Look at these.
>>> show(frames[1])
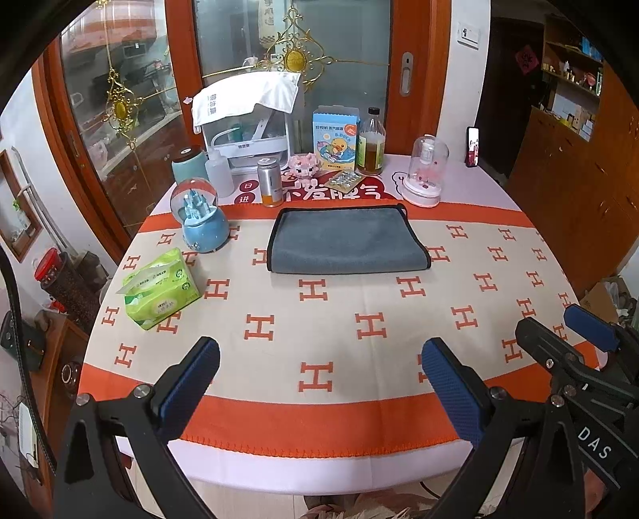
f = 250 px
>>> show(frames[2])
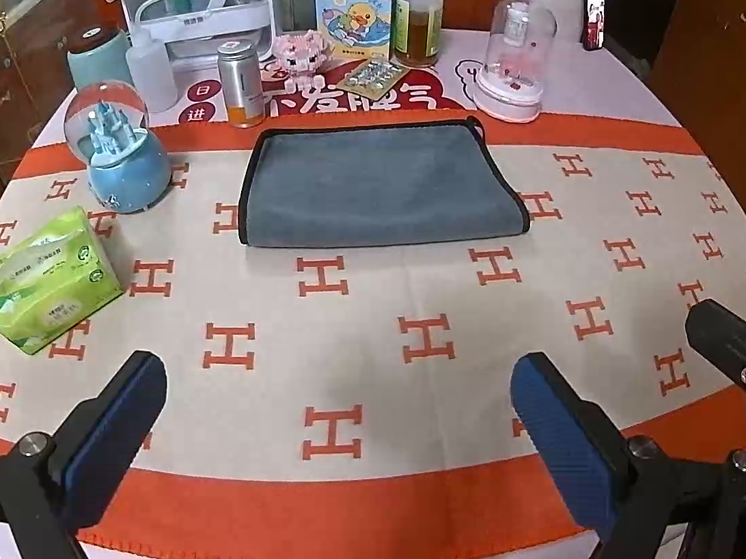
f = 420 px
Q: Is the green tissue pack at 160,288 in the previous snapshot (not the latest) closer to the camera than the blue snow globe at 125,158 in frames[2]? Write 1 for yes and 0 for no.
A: 1
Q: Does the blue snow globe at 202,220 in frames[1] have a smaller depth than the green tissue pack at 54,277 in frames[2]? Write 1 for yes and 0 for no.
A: 0
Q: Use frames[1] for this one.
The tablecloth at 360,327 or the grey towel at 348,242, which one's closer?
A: The tablecloth.
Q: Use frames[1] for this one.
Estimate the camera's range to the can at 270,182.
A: Roughly 51.9 cm.
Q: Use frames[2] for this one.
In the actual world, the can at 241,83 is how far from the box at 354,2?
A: Roughly 24.1 cm.
